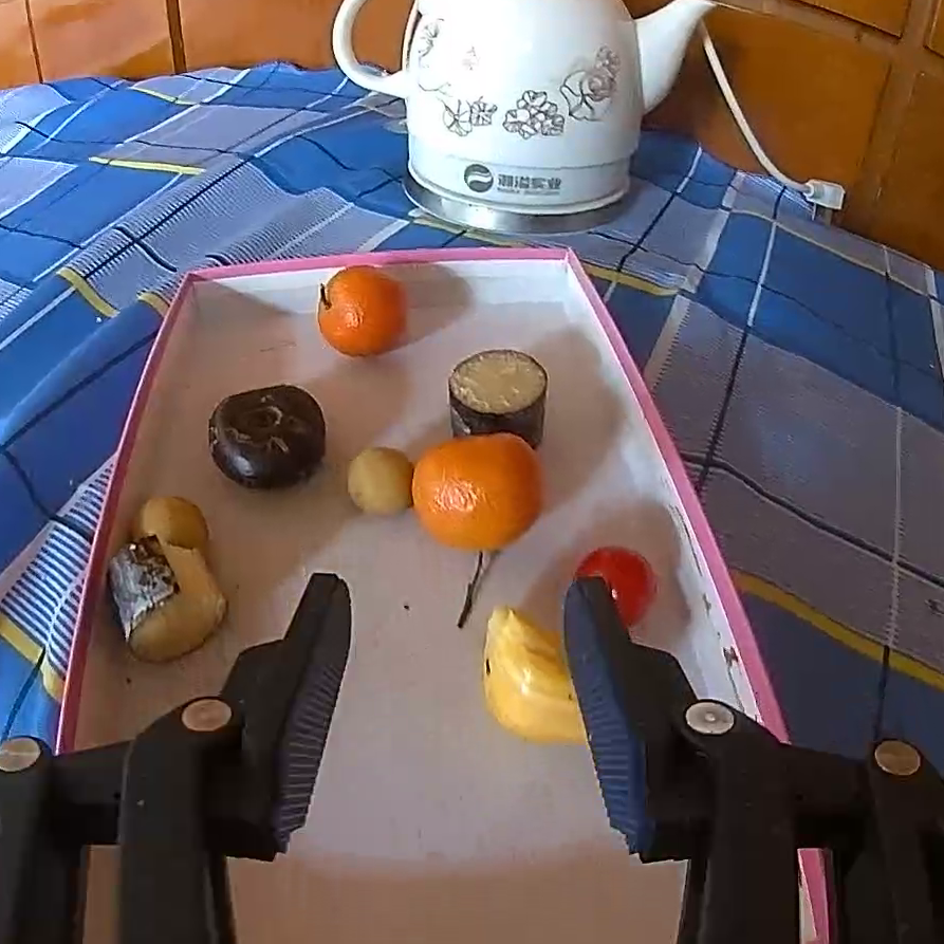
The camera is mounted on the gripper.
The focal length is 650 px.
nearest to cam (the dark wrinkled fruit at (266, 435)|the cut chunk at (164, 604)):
cut chunk
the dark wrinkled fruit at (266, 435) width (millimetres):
41
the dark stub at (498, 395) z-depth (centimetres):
23
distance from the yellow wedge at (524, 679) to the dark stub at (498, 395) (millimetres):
106
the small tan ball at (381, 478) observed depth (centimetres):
21
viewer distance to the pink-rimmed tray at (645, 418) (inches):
9
